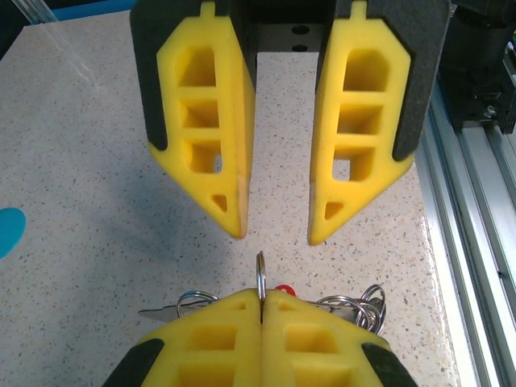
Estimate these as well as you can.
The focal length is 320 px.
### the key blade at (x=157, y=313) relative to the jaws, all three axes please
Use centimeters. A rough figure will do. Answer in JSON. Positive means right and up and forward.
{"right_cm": -10, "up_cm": -17, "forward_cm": 15}

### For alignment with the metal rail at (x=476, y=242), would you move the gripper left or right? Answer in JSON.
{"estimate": "right"}

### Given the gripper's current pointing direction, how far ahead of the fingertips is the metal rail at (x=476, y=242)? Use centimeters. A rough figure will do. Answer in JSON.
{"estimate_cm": 17}

